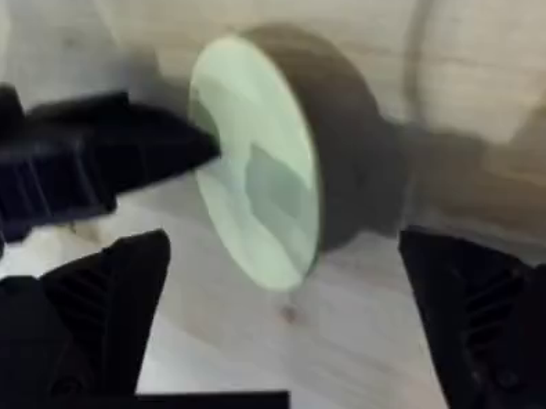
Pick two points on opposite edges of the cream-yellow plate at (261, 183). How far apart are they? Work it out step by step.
Real size ≈ 11.4 cm
Edges: (224, 37), (287, 289)
Apparent size = √((287 − 224)² + (289 − 37)²) = 260 px
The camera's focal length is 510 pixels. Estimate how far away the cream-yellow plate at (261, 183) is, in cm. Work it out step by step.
Depth = focal length × real size / apparent size = 510 × 11.4 / 260 = 22.4 cm
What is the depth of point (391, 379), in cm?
26.5
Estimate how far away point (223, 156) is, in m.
0.254
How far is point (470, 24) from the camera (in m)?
0.179
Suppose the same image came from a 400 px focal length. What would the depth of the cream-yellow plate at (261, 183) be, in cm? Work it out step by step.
Depth = focal length × real size / apparent size = 400 × 11.4 / 260 = 17.5 cm
